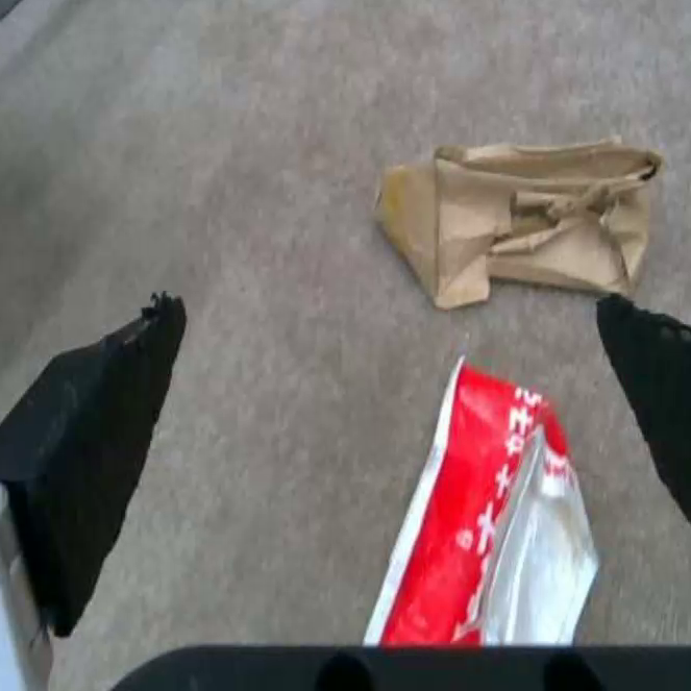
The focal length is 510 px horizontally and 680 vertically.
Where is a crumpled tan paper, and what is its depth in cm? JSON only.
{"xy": [523, 217], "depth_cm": 33.4}
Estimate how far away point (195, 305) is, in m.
0.39
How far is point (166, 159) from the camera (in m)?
0.48
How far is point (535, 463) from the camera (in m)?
0.25
